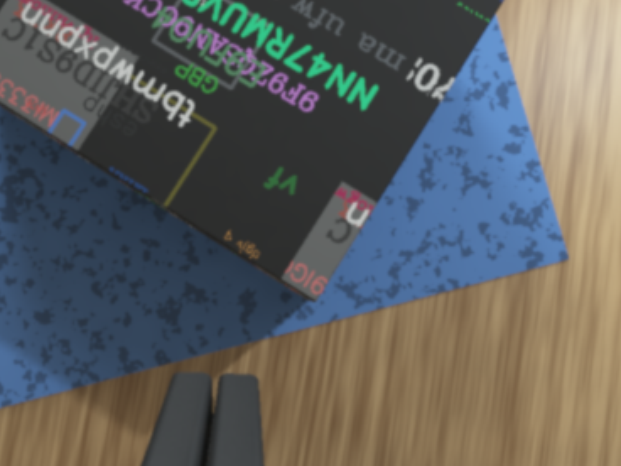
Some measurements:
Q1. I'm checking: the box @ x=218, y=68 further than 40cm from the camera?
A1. nope

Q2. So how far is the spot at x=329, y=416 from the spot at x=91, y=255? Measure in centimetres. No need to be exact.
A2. Estimated: 17cm.

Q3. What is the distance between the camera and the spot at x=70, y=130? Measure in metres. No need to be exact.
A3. About 0.27m.

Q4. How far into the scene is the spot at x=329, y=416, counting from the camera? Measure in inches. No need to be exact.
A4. It's about 14in away.

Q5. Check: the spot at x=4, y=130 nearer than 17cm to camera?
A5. nope

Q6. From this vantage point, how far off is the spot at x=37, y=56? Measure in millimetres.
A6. I'd estimate 272mm.

